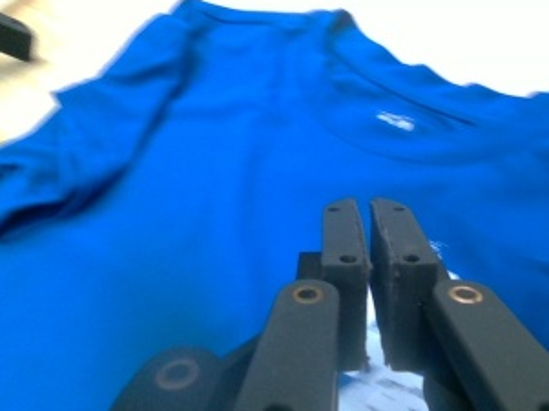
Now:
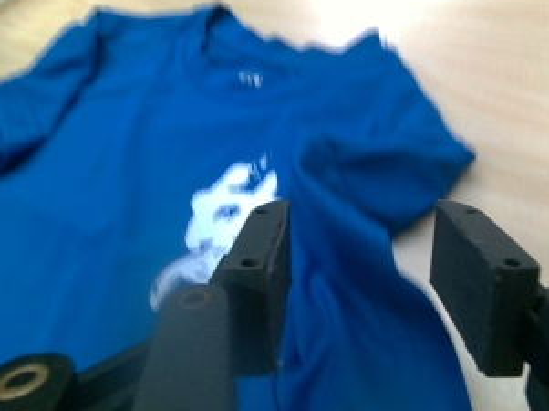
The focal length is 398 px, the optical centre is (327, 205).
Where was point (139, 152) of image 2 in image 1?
[256, 209]
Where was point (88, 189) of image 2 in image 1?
[191, 255]
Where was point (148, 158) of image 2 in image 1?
[269, 220]
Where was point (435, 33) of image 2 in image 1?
out of view
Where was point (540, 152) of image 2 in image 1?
out of view
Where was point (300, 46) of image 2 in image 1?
[456, 79]
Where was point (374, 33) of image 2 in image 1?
out of view
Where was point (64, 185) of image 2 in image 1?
[158, 244]
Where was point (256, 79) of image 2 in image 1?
[406, 125]
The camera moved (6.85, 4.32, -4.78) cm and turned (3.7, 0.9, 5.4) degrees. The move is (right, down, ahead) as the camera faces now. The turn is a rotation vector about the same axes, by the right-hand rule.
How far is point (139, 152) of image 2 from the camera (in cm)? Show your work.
Match in image 1: (256, 209)
Lens distortion: small
Corrected for the turn = (256, 209) rotated by (-3.7, -0.9, -5.4) degrees = (251, 242)
Parallax in x = 251 - 139 = 112 px
Pixels from centre = 251 - 327 = -76 px
Depth = (focal length * move right - pixels from centre * move ahead) / parallax = (398 * 6.85 - (-76) * (-4.78)) / 112 = (2726.3 - 363.28) / 112 = 2363.02 / 112 = 21.1 cm
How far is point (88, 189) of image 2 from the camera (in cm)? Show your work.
Match in image 1: (191, 255)
Lens distortion: small
Corrected for the turn = (191, 255) rotated by (-3.7, -0.9, -5.4) degrees = (189, 295)
Parallax in y = 295 - 189 = 106 px
Pixels from centre = 295 - 205 = 90 px
Depth = (focal length * move down - pixels from centre * move ahead) / parallax = (398 * 4.32 - 90 * (-4.78)) / 106 = (1719.36 - (-430.2)) / 106 = 2149.56 / 106 = 20.3 cm
